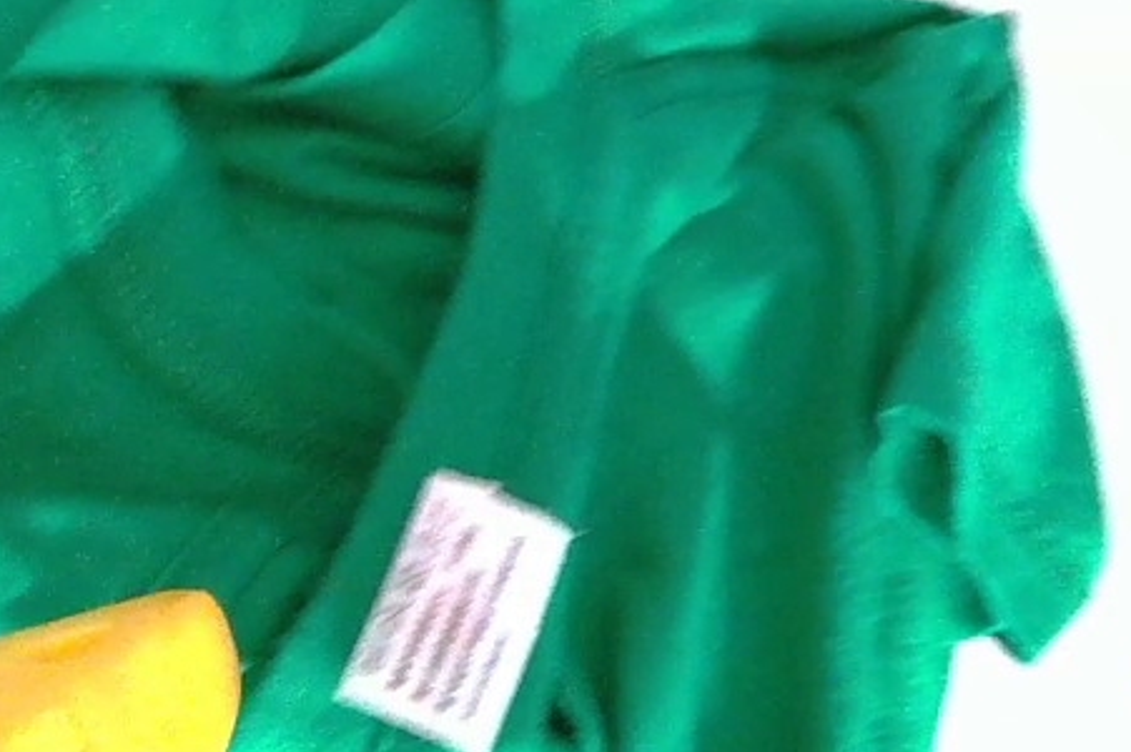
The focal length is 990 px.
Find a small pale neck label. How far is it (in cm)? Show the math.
Pixel: (457, 615)
Edge pixels: (410, 729), (508, 499)
Apparent size = √((508 − 410)² + (729 − 499)²) = 250 px
Physical size ≈ 3.1 cm
Depth = focal length × physical size / apparent size = 990 × 3.1 / 250 = 12.3 cm
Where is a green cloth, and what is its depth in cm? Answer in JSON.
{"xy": [322, 164], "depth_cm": 18.0}
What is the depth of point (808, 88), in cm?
23.3
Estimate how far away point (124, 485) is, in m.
0.14
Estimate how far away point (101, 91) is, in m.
0.15
